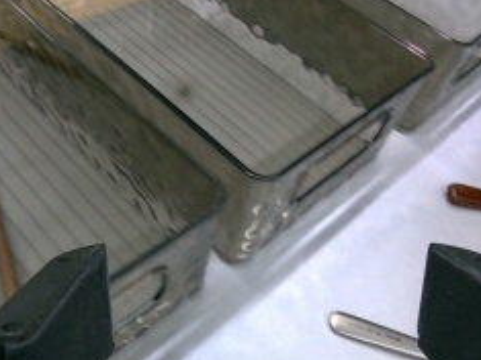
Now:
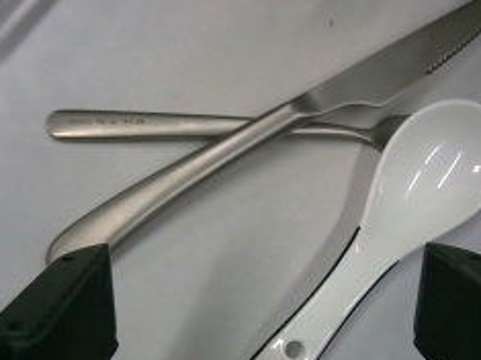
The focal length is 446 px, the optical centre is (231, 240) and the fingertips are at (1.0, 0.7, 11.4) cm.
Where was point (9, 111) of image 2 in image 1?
[303, 300]
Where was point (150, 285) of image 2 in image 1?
out of view
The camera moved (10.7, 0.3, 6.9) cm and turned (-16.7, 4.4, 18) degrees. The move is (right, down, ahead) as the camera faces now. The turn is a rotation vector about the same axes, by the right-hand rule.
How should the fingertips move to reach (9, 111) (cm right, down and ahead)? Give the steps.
Same point in image 1: (303, 300)
Lens distortion: small
With the camera's turn undone = (303, 300) rotated by (16.7, -4.4, -18) degrees = (264, 151)
Disparity in x = 264 - 9 = 255 px
Pixels from centre = 264 - 231 = 33 px
Depth = (focal length * move right - pixels from centre * move ahead) / disparity = (446 * 10.7 - 33 * 6.9) / 255 = (4772.2 - 227.7) / 255 = 4544.5 / 255 = 17.8 cm
Right of the camera = (x - centre x) * depth / focal length = (9 - 231) * 17.8 / 446 = -8.9 cm
Down from the camera = (y - centre y) * depth / focal length = (111 - 240) * 17.8 / 446 = -5.1 cm
Offset = (right, down, depth) - fingertips = (-8.9, -5.1, 17.8) - (1.0, 0.7, 11.4) = (-9.9, -5.8, 6.4) cm
Is that point where the fingertips would close? no
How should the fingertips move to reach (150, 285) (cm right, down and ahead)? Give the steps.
Same point in image 1: out of view, so can't triangulate
Estimated depth ≈ 15.8 cm
Right of the camera = (x - centre x) * depth / focal length = (150 - 231) * 15.8 / 446 = -2.9 cm
Down from the camera = (y - centre y) * depth / focal length = (285 - 240) * 15.8 / 446 = 1.6 cm
Offset = (right, down, depth) - fingertips = (-2.9, 1.6, 15.8) - (1.0, 0.7, 11.4) = (-3.9, 0.9, 4.4) cm
Is that point where the fingertips would close? no
